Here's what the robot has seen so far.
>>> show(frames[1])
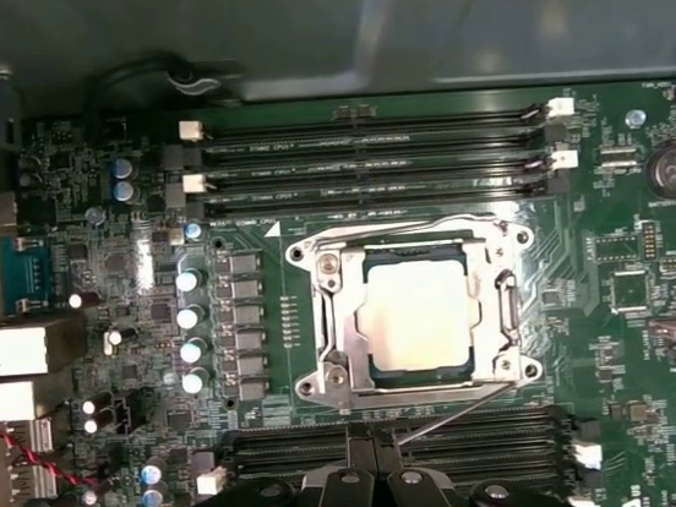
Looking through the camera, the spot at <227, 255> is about 199 millimetres away.
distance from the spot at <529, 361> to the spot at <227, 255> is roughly 133 millimetres
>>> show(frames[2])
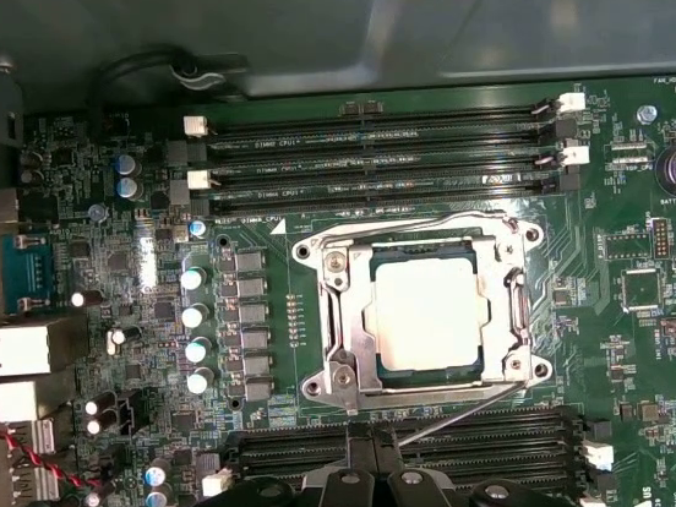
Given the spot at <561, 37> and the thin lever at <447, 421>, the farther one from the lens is the thin lever at <447, 421>.
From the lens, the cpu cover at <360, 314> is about 192 millimetres away.
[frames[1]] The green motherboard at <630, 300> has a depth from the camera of 205 millimetres.
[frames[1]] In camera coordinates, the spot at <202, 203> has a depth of 180 millimetres.
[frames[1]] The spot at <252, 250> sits 200 millimetres from the camera.
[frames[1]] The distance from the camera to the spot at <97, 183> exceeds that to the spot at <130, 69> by 45 millimetres.
